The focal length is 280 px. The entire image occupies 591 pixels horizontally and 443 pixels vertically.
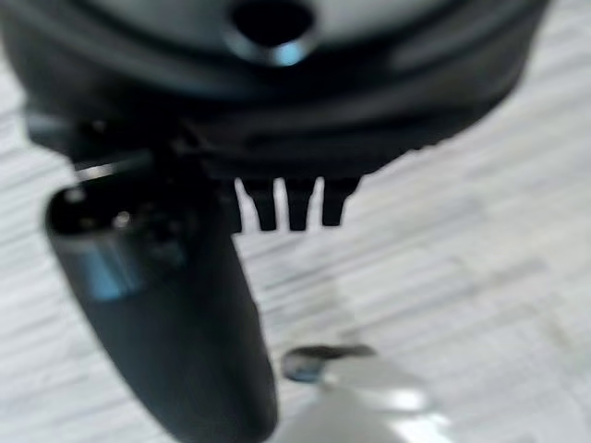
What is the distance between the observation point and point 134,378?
6.5cm

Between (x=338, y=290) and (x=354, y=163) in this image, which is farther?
(x=338, y=290)

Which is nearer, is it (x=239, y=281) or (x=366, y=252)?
(x=239, y=281)

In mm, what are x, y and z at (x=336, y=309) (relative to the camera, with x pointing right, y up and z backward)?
(90, -171, -604)

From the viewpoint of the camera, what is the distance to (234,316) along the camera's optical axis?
73mm

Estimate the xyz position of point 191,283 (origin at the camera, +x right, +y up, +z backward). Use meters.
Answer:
(-0.022, -0.011, -0.060)

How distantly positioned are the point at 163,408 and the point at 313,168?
0.07m

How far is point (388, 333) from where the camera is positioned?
1.966ft

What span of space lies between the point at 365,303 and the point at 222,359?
1.874 ft

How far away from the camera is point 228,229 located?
0.08 m

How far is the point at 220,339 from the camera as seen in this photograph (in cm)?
6.9

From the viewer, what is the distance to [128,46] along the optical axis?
0.142ft

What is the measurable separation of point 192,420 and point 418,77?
0.308 ft

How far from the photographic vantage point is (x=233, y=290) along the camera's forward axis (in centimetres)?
7.2

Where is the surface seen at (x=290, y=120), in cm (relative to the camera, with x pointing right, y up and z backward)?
(-0.1, 2.0, -5.2)

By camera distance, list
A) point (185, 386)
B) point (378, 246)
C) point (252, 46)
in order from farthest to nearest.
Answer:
1. point (378, 246)
2. point (185, 386)
3. point (252, 46)

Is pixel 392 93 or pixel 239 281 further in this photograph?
pixel 239 281

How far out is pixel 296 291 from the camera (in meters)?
0.60

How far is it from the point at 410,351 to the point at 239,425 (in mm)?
616

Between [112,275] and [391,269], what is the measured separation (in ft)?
1.97

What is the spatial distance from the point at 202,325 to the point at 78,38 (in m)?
0.06

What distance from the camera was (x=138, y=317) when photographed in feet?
0.19

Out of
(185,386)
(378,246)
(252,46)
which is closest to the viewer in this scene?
(252,46)
